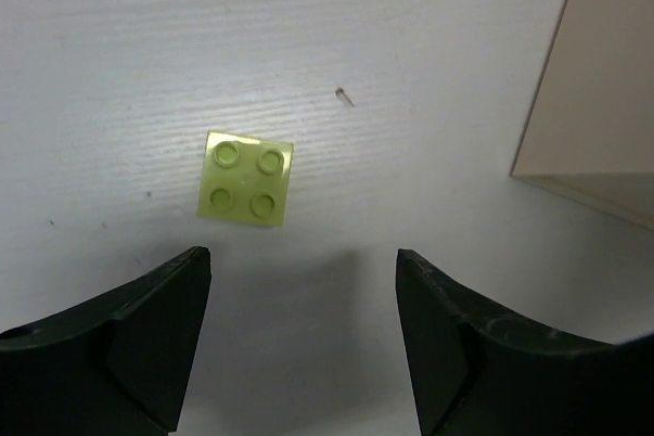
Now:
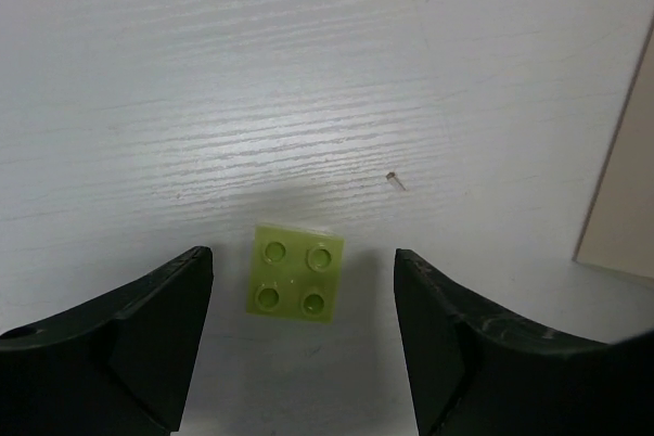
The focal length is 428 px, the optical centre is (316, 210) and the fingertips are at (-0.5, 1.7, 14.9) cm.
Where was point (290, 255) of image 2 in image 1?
[241, 158]
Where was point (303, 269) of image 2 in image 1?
[254, 172]
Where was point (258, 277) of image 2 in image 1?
[209, 181]
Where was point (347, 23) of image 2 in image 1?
out of view
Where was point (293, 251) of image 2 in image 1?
[245, 155]
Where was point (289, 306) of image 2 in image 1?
[240, 206]
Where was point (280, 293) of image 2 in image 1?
[231, 194]
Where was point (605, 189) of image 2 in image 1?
[538, 106]
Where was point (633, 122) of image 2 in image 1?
[562, 44]
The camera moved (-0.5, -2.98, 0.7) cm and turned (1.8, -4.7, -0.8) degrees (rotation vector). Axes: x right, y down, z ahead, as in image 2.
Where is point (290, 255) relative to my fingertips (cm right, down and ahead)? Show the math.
Match in image 1: (241, 158)
Lens distortion: small
Corrected for the turn = (241, 158) rotated by (-1.8, 4.7, 0.8) degrees = (278, 171)
Disparity in y = 171 − 255 = -84 px
Pixels from centre = 171 − 210 = -39 px
Depth = (focal length × move down − pixels from centre × move ahead) / disparity = (428 × (-2.98) − (-39) × 0.7) / (-84) = (-1275.44 − (-27.3)) / (-84) = -1248.14 / (-84) = 14.9 cm
Right of the camera = (x − centre x) × depth / focal length = (290 − 316) × 14.9 / 428 = -0.9 cm
Down from the camera = (y − centre y) × depth / focal length = (255 − 210) × 14.9 / 428 = 1.6 cm
From the fingertips = (right, down, depth) − fingertips = (-0.9, 1.6, 14.9) − (-0.5, 1.7, 14.9) = (-0.4, -0.1, 0.0) cm
Between the fingers? yes
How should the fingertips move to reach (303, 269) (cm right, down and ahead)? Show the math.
Match in image 1: (254, 172)
Lens distortion: small
Corrected for the turn = (254, 172) rotated by (-1.8, 4.7, 0.8) degrees = (290, 185)
Disparity in y = 185 − 269 = -84 px
Pixels from centre = 185 − 210 = -25 px
Depth = (focal length × move down − pixels from centre × move ahead) / disparity = (428 × (-2.98) − (-25) × 0.7) / (-84) = (-1275.44 − (-17.5)) / (-84) = -1257.94 / (-84) = 15.0 cm
Right of the camera = (x − centre x) × depth / focal length = (303 − 316) × 15.0 / 428 = -0.5 cm
Down from the camera = (y − centre y) × depth / focal length = (269 − 210) × 15.0 / 428 = 2.1 cm
From the fingertips = (right, down, depth) − fingertips = (-0.5, 2.1, 15.0) − (-0.5, 1.7, 14.9) = (0.0, 0.4, 0.1) cm
Between the fingers? yes
